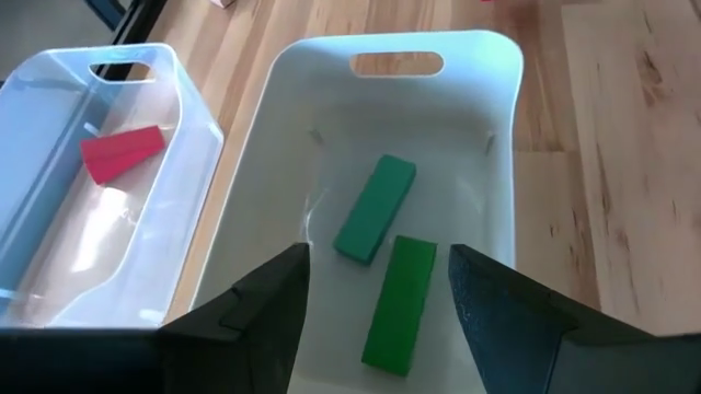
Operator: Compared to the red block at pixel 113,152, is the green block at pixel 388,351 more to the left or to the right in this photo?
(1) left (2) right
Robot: (2) right
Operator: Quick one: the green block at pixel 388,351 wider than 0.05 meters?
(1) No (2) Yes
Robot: (1) No
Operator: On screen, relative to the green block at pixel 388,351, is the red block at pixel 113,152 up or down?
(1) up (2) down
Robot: (1) up
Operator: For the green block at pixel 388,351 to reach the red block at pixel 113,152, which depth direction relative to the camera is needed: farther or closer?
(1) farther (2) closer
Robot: (1) farther
